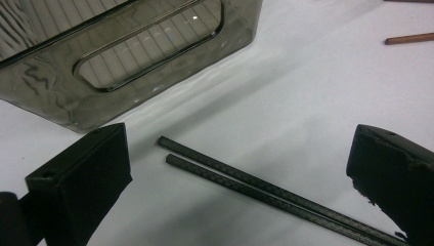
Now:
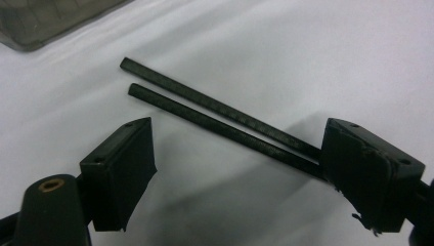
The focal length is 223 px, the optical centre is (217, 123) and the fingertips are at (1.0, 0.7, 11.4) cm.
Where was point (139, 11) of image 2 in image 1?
[169, 98]
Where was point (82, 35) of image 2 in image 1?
[126, 118]
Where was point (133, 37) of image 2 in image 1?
[166, 119]
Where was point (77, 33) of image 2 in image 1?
[122, 117]
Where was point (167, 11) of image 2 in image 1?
[191, 98]
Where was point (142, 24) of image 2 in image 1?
[173, 109]
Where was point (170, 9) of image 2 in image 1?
[193, 96]
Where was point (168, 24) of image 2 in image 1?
[193, 108]
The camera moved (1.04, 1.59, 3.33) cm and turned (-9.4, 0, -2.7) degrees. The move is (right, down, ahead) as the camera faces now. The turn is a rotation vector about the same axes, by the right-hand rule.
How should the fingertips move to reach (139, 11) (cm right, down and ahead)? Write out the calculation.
Same point in image 1: (169, 98)
Lens distortion: small
Without the rotation = (169, 98) rotated by (9.4, 0, 2.7) degrees = (170, 58)
Parallax in y = 58 - 11 = 47 px
Pixels from centre = 58 - 123 = -65 px
Depth = (focal length * move down - pixels from centre * move ahead) / parallax = (223 * 1.59 - (-65) * 3.33) / 47 = (354.57 - (-216.45)) / 47 = 571.02 / 47 = 12.1 cm
Right of the camera = (x - centre x) * depth / focal length = (139 - 217) * 12.1 / 223 = -4.2 cm
Down from the camera = (y - centre y) * depth / focal length = (11 - 123) * 12.1 / 223 = -6.1 cm
From the fingertips = (right, down, depth) - fingertips = (-4.2, -6.1, 12.1) - (1.0, 0.7, 11.4) = (-5.2, -6.8, 0.7) cm
Would closing now pinch that exact spot? no
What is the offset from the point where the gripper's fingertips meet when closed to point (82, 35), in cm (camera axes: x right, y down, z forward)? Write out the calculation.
Same point in image 1: (126, 118)
Lens distortion: small
Without the rotation = (126, 118) rotated by (9.4, 0, 2.7) degrees = (125, 77)
Parallax in x = 125 - 82 = 43 px
Pixels from centre = 125 - 217 = -92 px
Depth = (focal length * move right - pixels from centre * move ahead) / parallax = (223 * 1.04 - (-92) * 3.33) / 43 = (231.92 - (-306.36)) / 43 = 538.28 / 43 = 12.5 cm
Right of the camera = (x - centre x) * depth / focal length = (82 - 217) * 12.5 / 223 = -7.6 cm
Down from the camera = (y - centre y) * depth / focal length = (35 - 123) * 12.5 / 223 = -4.9 cm
From the fingertips = (right, down, depth) - fingertips = (-7.6, -4.9, 12.5) - (1.0, 0.7, 11.4) = (-8.6, -5.6, 1.1) cm
Would closing now pinch that exact spot? no
